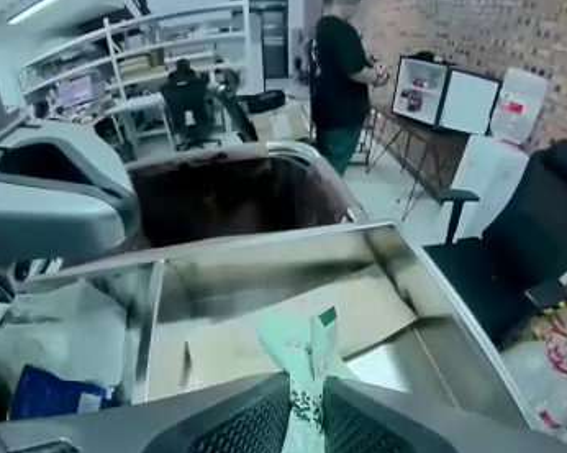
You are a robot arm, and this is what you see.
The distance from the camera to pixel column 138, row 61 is 4.89 metres.
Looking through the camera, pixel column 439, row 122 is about 2.20 metres away.
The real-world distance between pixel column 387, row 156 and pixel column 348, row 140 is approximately 2.14 metres.
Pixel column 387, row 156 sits 4.05 metres from the camera.
